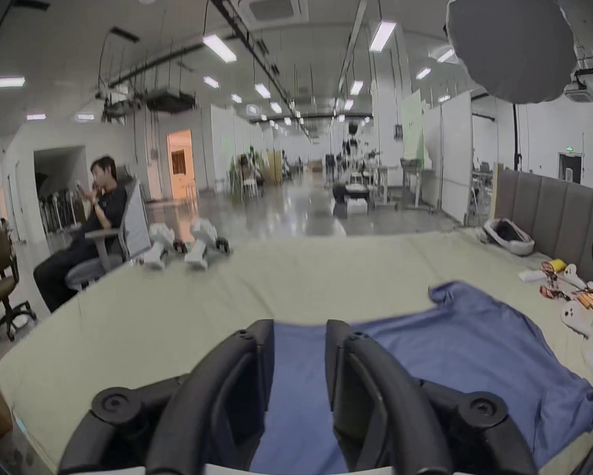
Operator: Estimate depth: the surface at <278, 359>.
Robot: 0.39 metres
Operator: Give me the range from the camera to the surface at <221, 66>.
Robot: 5.25 metres
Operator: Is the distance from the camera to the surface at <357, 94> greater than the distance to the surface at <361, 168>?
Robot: Yes
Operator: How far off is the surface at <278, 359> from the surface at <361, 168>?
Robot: 4.20 metres
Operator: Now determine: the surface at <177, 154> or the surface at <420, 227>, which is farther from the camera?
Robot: The surface at <177, 154>
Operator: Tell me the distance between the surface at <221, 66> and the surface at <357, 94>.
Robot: 4.57 metres
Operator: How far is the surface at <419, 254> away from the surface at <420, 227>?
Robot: 2.16 metres
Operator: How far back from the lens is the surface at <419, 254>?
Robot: 0.79 metres
